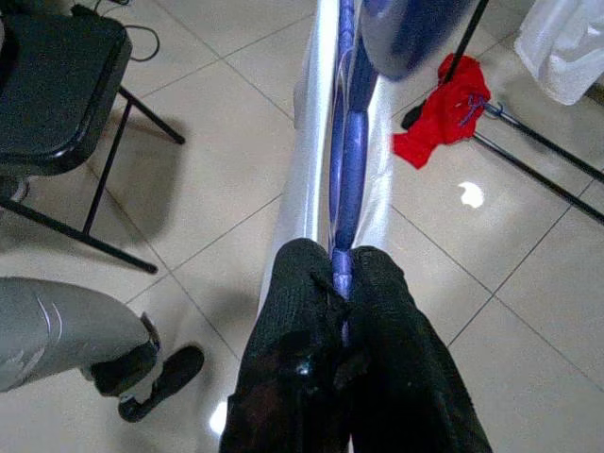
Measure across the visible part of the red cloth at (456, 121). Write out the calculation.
Real size ≈ 15.6 cm
Opposite edges: (426, 101), (473, 132)
Apparent size = √((473 - 426)² + (132 - 101)²) = 56 px
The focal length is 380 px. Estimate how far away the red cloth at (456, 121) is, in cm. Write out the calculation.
Distance from the camera = focal length × real size / apparent size = 380 × 15.6 / 56 = 105.9 cm
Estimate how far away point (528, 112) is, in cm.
116.2
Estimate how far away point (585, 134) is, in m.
1.14
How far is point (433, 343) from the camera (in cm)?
6.3
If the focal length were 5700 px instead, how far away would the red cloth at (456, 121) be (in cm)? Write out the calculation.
Distance from the camera = focal length × real size / apparent size = 5700 × 15.6 / 56 = 1587.9 cm
